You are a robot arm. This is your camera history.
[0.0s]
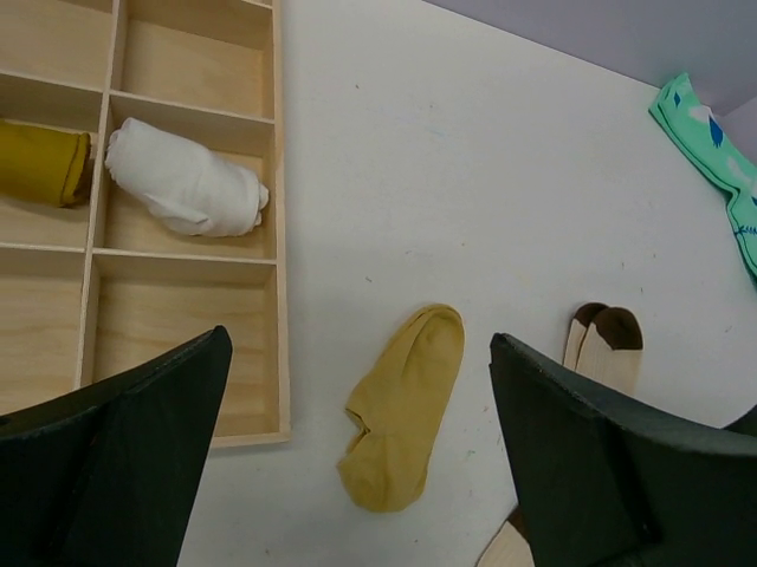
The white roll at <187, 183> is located 20 centimeters from the end effector's fingertips.
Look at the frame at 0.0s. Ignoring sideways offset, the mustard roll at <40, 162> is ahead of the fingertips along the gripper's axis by 15 centimeters.
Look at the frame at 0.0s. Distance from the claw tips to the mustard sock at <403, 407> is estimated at 21 centimeters.
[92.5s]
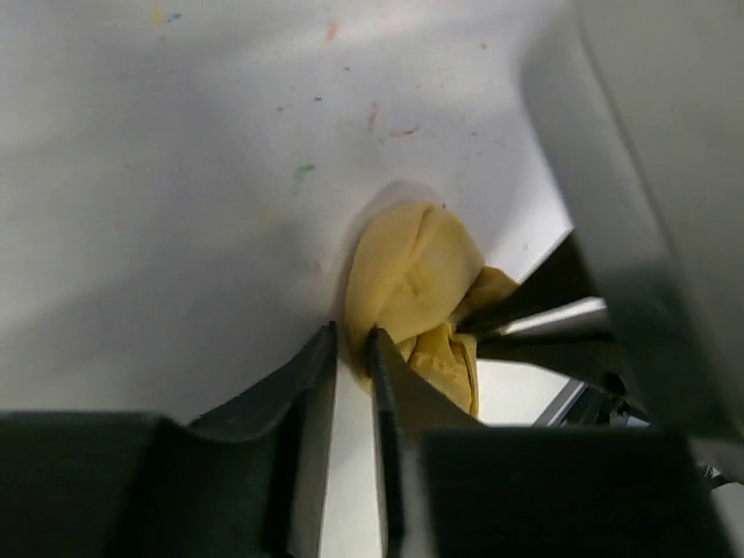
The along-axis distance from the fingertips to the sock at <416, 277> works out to 2 centimeters.
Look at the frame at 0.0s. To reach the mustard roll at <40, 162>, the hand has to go left.
